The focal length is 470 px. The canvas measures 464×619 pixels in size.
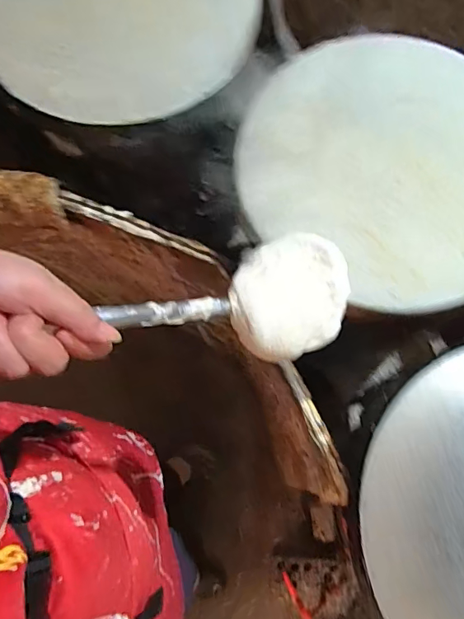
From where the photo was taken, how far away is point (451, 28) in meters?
0.858

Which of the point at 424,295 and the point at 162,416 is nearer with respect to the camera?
the point at 424,295

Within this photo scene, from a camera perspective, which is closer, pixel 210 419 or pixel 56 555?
pixel 56 555

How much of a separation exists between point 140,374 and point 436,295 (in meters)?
0.915

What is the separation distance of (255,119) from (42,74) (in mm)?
296

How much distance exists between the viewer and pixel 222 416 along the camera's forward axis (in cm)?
128.6

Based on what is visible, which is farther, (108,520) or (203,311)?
(108,520)

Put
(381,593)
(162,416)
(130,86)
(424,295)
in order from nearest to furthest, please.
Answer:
(381,593)
(424,295)
(130,86)
(162,416)

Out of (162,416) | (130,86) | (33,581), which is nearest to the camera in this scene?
(33,581)

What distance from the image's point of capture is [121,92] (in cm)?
66.3

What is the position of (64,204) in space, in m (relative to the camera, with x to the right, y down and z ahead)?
(-0.232, -0.144, 0.708)

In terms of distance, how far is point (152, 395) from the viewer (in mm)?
1280

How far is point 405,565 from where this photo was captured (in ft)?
1.423

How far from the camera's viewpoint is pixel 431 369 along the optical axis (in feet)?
1.626

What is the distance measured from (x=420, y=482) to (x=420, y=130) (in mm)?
435

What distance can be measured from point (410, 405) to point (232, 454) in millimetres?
888

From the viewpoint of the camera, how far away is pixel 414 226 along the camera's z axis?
0.554 metres

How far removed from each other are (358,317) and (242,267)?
658mm

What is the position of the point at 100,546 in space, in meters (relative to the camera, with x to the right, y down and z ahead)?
(-0.111, 0.204, 0.398)

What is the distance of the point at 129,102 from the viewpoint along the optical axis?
658 millimetres

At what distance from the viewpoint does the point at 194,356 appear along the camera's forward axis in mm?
1293

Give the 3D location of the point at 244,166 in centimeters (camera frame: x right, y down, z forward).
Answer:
(1.8, -17.0, 58.6)

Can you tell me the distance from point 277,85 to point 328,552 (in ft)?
3.641
